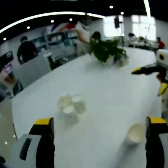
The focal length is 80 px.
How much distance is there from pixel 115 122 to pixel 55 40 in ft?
18.082

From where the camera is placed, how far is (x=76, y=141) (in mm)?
282

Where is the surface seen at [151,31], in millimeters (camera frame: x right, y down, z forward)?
(3866, -3291, 2813)

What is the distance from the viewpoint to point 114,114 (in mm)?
356

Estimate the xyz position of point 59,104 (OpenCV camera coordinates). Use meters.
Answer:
(-0.123, 0.102, 0.389)

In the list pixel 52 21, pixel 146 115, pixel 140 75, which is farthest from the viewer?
pixel 52 21

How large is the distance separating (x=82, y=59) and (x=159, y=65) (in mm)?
1083

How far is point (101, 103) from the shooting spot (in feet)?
1.429

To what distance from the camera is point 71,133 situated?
1.051 ft

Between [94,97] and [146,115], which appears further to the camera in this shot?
[94,97]

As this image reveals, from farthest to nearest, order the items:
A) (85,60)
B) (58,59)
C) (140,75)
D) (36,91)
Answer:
(58,59) → (85,60) → (36,91) → (140,75)

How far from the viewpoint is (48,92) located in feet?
2.071

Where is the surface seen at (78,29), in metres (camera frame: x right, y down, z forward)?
(-0.148, -1.077, 1.356)

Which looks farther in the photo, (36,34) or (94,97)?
(36,34)

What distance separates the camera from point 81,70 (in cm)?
85.7

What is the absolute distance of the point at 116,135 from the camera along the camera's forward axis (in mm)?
270

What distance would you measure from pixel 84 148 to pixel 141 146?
0.763 feet

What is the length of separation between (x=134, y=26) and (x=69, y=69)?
540.2 centimetres

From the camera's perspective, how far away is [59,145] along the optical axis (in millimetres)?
274

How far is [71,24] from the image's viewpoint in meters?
4.881

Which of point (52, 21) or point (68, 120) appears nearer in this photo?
point (68, 120)

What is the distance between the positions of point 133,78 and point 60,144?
66.4cm

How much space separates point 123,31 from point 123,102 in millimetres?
5713
